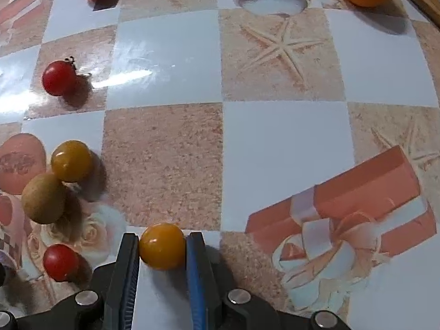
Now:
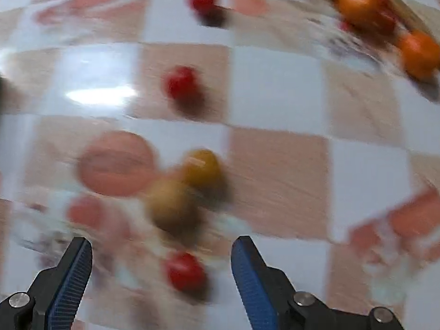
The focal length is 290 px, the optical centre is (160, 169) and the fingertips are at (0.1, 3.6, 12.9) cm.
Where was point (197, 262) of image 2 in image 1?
[75, 253]
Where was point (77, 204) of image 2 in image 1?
out of view
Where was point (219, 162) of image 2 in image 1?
[91, 151]
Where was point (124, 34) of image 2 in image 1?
[30, 38]
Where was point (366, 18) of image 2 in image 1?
out of view
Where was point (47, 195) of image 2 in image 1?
out of view
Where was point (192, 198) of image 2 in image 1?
[70, 191]
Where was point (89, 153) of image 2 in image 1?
[0, 158]
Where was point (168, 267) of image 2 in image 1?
[44, 259]
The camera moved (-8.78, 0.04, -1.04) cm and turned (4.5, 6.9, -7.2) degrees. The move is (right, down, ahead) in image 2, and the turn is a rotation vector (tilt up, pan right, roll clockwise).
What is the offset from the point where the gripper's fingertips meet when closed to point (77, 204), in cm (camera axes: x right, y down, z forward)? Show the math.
Same point in image 1: out of view, so can't triangulate
Depth by eye ≈ 17.0 cm
Right of the camera = (x - centre x) · depth / focal length = (77 - 160) · 17.0 / 290 = -4.9 cm
Down from the camera = (y - centre y) · depth / focal length = (204 - 169) · 17.0 / 290 = 2.1 cm
From the fingertips = (right, down, depth) - fingertips = (-4.9, 2.1, 17.0) - (0.1, 3.6, 12.9) = (-5.0, -1.5, 4.1) cm
Between the fingers? no
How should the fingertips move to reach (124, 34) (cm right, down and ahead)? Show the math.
Same point in image 1: (30, 38)
Lens distortion: too large to triangulate
Depth by eye ≈ 20.4 cm
Right of the camera ≈ -2.8 cm
Down from the camera ≈ -10.4 cm
From the fingertips = (right, down, depth) - fingertips = (-2.8, -10.4, 20.4) - (0.1, 3.6, 12.9) = (-2.9, -14.0, 7.5) cm
Between the fingers? no
